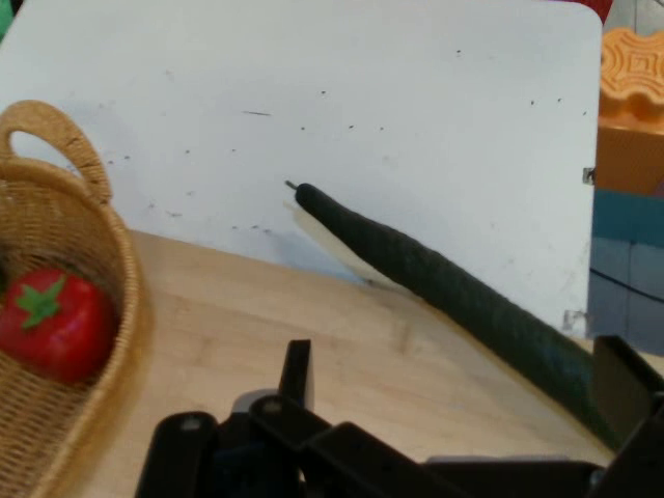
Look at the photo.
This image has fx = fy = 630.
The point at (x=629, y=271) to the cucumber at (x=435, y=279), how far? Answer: Roughly 796 mm
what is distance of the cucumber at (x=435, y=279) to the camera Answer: Roughly 444 mm
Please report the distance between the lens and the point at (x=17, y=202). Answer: Roughly 501 mm
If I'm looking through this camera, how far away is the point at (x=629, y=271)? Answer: Roughly 1104 mm
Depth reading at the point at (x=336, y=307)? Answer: Roughly 477 mm
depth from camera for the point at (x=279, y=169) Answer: Roughly 563 mm
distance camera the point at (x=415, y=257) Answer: Roughly 451 mm
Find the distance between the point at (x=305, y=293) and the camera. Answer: Roughly 485 mm
